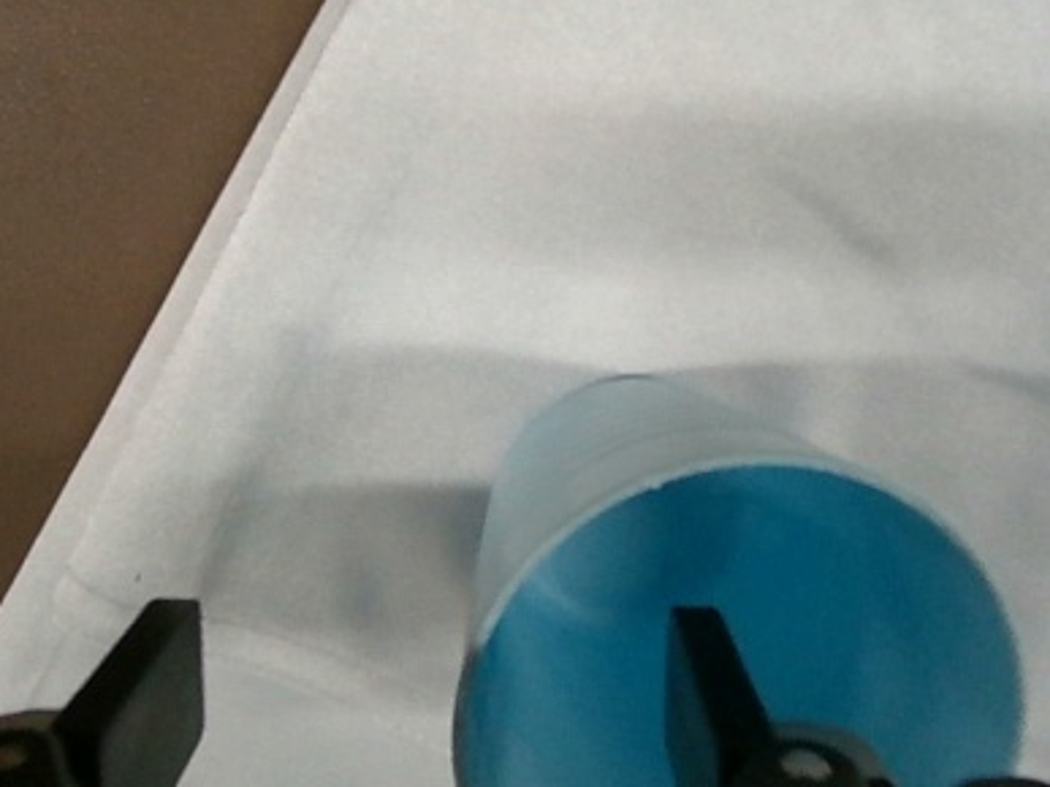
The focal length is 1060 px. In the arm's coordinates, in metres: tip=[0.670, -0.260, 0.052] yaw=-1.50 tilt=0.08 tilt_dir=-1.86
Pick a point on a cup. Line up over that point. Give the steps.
Cup: at (815, 663)
Going straight down, the gripper lands at: (433, 675)
Gap right in the picture ≈ 0.065 m
Gap up in the picture ≈ -0.006 m
Picture right, in the arm's axes = (cos(yaw), sin(yaw)) = (cos(-1.50), sin(-1.50)) = (0.071, -0.997)
Picture up, in the arm's axes = (-sin(yaw), cos(yaw)) = (0.997, 0.071)
Move = gap right · picture right + gap up · picture up = 0.065 · (0.071, -0.997) + (-0.006) · (0.997, 0.071) = (-0.001, -0.065) m
Target = tip + move = (0.670, -0.260) + (-0.001, -0.065) = (0.669, -0.325) m
Distance to move = √((-0.001)² + (-0.065)²) = 0.065 m
Lined up before the move (within 0.02 m)? 0.065 ≥ 0.02, so no
